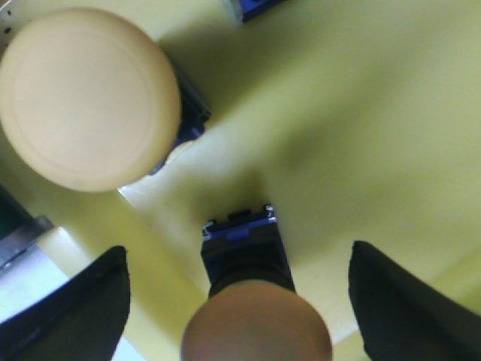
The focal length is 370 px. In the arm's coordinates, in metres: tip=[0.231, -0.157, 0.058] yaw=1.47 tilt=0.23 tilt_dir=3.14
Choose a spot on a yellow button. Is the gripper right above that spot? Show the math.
Yellow button: at (91, 98)
Where the gripper would land: (247, 273)
Error right in the image ~ -0.032 m
Error up in the image ~ 0.053 m
Image right, in the arm's axes = (cos(yaw), sin(yaw)) = (cos(1.47), sin(1.47)) = (0.101, 0.995)
Image up, in the arm's axes = (-sin(yaw), cos(yaw)) = (-0.995, 0.101)
Move = error right * image right + error up * image up = -0.032 * (0.101, 0.995) + 0.053 * (-0.995, 0.101) = (-0.056, -0.026) m
New position = tip + move = (0.231, -0.157) + (-0.056, -0.026) = (0.175, -0.183) m
Distance to move = sqrt((-0.056)**2 + (-0.026)**2) = 0.062 m
Lined up (within 0.02 m)? 0.062 >= 0.02, so no
